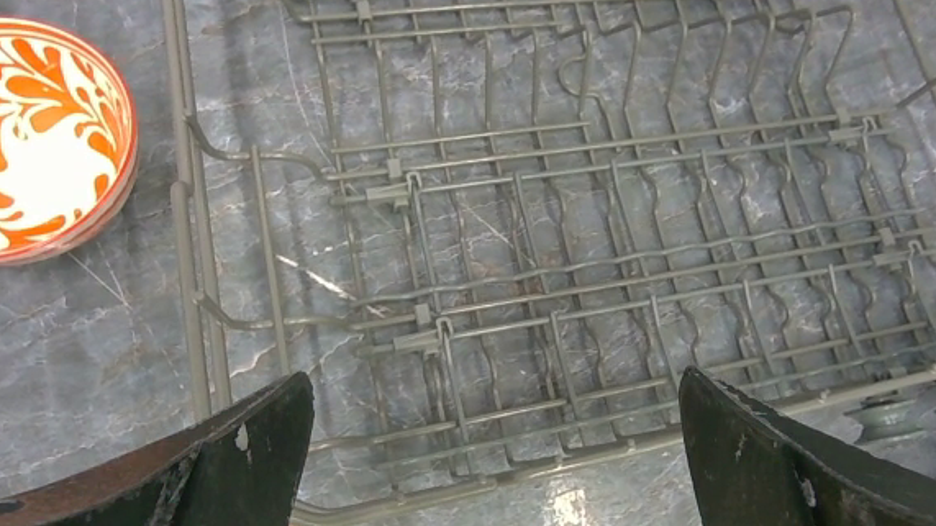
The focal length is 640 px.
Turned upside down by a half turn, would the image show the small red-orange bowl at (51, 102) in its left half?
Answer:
no
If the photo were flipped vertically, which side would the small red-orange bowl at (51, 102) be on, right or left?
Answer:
left
